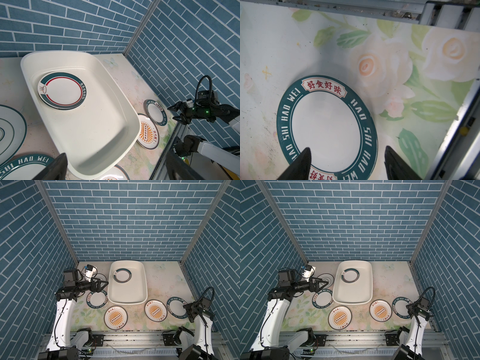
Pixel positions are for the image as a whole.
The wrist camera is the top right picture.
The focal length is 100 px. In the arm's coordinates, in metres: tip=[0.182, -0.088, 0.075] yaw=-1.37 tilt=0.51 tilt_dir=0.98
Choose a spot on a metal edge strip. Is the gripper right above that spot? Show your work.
Metal edge strip: at (455, 126)
Spot straight below the gripper: (359, 126)
Error right in the picture ≈ 0.111 m
Error up in the picture ≈ 0.011 m
Picture right, in the arm's axes = (cos(yaw), sin(yaw)) = (cos(-1.37), sin(-1.37)) = (0.199, -0.980)
Picture up, in the arm's axes = (-sin(yaw), cos(yaw)) = (0.980, 0.199)
Move = error right × picture right + error up × picture up = 0.111 × (0.199, -0.980) + 0.011 × (0.980, 0.199) = (0.033, -0.107) m
New position = tip + move = (0.182, -0.088) + (0.033, -0.107) = (0.215, -0.195) m
Distance to move = √(0.033² + (-0.107)²) = 0.112 m
Lined up (within 0.02 m)? 0.112 ≥ 0.02, so no
